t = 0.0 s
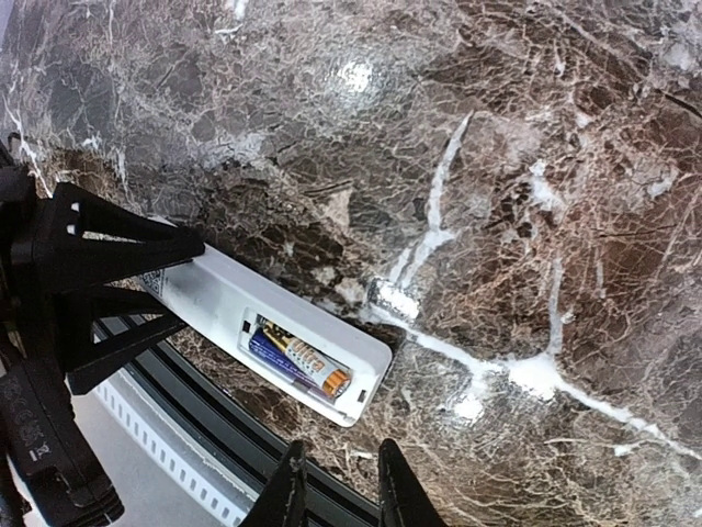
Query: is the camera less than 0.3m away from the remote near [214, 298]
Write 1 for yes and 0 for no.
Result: 1
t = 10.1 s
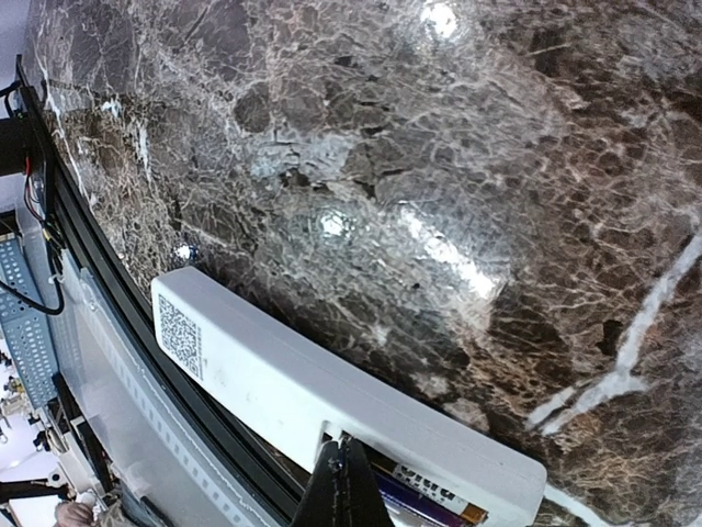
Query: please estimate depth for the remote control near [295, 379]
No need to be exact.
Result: 0.10m
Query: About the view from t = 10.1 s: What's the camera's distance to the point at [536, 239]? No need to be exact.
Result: 0.07m
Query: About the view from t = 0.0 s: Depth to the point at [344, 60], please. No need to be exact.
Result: 0.14m
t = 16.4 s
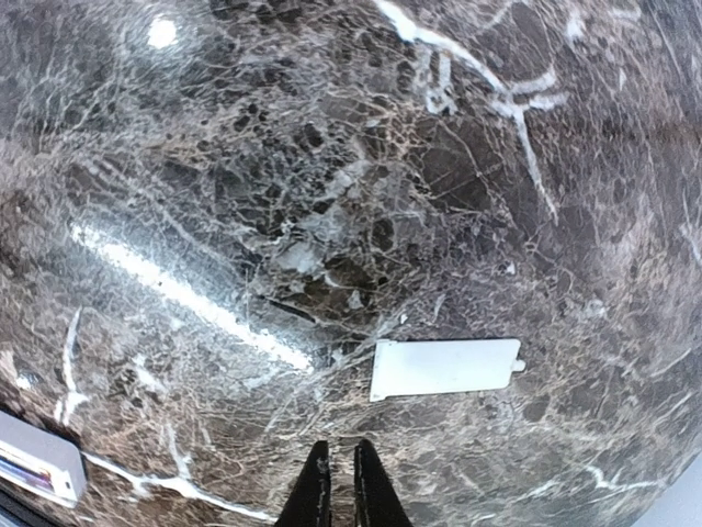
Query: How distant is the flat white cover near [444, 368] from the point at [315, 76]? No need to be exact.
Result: 0.12m
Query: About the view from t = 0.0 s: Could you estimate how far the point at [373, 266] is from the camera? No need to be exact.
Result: 0.15m
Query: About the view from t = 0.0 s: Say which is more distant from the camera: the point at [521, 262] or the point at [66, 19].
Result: The point at [66, 19]
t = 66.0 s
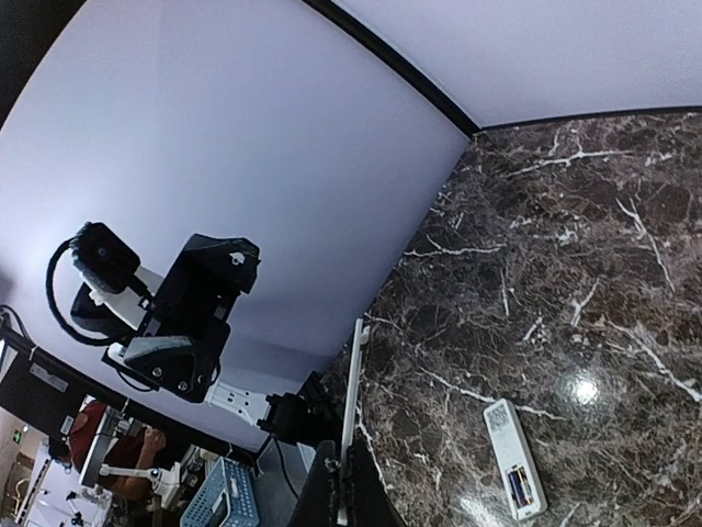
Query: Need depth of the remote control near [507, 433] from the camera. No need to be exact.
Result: 0.37m
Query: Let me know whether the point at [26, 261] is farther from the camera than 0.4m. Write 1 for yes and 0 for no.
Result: 1
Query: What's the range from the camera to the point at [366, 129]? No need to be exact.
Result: 0.82m
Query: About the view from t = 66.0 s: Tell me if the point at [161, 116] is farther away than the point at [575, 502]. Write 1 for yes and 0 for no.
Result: 1
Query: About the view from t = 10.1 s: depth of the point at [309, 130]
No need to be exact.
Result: 0.10m
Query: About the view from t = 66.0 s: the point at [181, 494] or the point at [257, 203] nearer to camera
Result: The point at [257, 203]
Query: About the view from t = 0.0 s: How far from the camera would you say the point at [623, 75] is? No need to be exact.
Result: 0.10m
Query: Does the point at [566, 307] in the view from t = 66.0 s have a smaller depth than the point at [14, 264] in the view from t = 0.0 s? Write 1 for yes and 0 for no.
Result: 0
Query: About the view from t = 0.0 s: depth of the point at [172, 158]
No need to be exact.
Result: 0.19m
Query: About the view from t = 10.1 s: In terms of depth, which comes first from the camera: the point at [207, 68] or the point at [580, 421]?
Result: The point at [580, 421]
